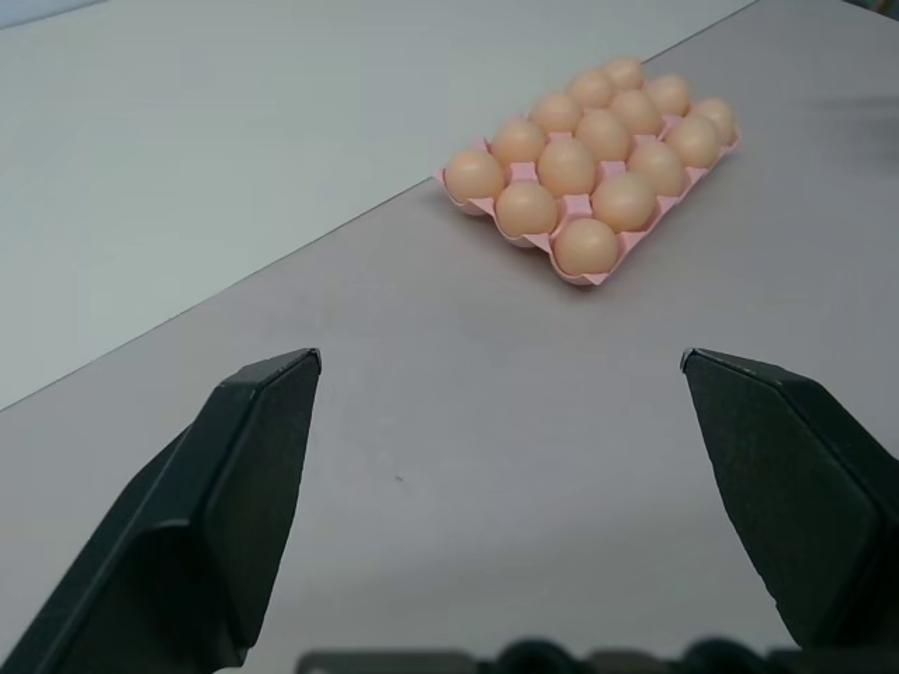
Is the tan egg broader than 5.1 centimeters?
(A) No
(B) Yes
(A)
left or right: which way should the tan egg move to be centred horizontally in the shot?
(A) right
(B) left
(B)
